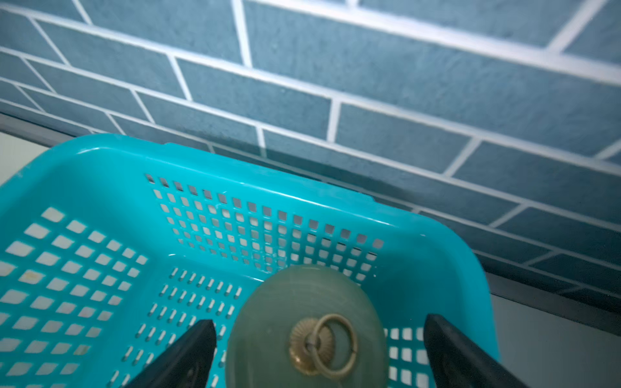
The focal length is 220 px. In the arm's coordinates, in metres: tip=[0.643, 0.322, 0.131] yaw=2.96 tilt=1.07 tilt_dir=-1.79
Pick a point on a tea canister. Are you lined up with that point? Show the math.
Tea canister: pixel (302, 299)
Going straight down, the gripper lands at: (311, 327)
Gap right in the image ≈ -0.004 m
Gap up in the image ≈ 0.012 m
Image right, in the arm's axes = (cos(yaw), sin(yaw)) = (cos(2.96), sin(2.96)) = (-0.984, 0.181)
Image up, in the arm's axes = (-sin(yaw), cos(yaw)) = (-0.181, -0.984)
Move = gap right · image right + gap up · image up = -0.004 · (-0.984, 0.181) + 0.012 · (-0.181, -0.984) = (0.002, -0.013) m
Target = tip + move = (0.643, 0.322) + (0.002, -0.013) = (0.645, 0.309) m
Length of the move = √(0.002² + (-0.013)²) = 0.013 m
Lined up (within 0.02 m)? 0.013 < 0.02, so yes
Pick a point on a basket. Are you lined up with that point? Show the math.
Basket: pixel (100, 161)
Going straight down, the gripper lands at: (311, 327)
Gap right in the image ≈ -0.139 m
Gap up in the image ≈ 0.086 m
Image right, in the arm's axes = (cos(yaw), sin(yaw)) = (cos(2.96), sin(2.96)) = (-0.984, 0.181)
Image up, in the arm's axes = (-sin(yaw), cos(yaw)) = (-0.181, -0.984)
Move = gap right · image right + gap up · image up = -0.139 · (-0.984, 0.181) + 0.086 · (-0.181, -0.984) = (0.121, -0.110) m
Target = tip + move = (0.643, 0.322) + (0.121, -0.110) = (0.764, 0.212) m
Length of the move = √(0.121² + (-0.110)²) = 0.164 m
Lined up (within 0.02 m)? 0.164 ≥ 0.02, so no
